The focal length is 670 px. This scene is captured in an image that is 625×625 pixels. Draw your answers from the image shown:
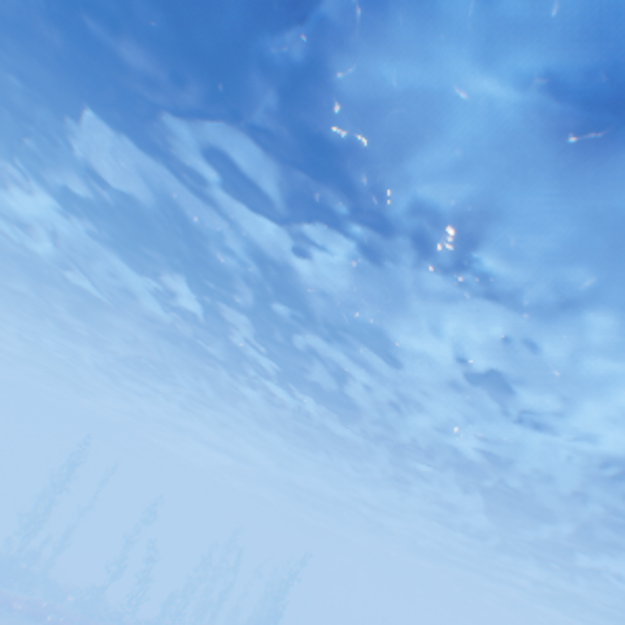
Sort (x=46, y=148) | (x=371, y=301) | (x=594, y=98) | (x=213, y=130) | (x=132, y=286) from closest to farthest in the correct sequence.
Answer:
(x=594, y=98) → (x=213, y=130) → (x=371, y=301) → (x=46, y=148) → (x=132, y=286)

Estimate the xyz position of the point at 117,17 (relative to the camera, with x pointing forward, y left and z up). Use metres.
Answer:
(12.30, 3.27, 5.02)

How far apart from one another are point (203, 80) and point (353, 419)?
17.1 metres

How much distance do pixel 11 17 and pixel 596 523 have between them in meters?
23.5

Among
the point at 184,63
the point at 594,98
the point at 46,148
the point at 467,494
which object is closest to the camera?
the point at 594,98

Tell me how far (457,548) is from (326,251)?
31965mm

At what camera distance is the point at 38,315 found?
37.7 metres

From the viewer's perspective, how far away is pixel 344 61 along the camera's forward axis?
10.4m

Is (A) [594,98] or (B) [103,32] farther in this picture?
(B) [103,32]

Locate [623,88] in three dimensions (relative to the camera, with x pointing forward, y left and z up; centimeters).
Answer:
(831, -397, 281)

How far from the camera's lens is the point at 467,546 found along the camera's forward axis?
1544 inches

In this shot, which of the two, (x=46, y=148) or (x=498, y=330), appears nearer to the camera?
(x=498, y=330)

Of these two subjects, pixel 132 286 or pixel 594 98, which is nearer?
pixel 594 98

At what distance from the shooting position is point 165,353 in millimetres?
31820

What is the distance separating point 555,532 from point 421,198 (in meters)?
20.8

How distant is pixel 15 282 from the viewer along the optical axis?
110 ft

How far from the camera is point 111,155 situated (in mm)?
16951

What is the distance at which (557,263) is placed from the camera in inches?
469

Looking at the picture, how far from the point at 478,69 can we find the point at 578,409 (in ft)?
33.9

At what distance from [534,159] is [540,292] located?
11.9 ft

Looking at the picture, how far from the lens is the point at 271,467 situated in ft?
153

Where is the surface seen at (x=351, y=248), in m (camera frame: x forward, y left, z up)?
(15.14, -0.94, 1.38)

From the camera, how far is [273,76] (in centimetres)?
1152
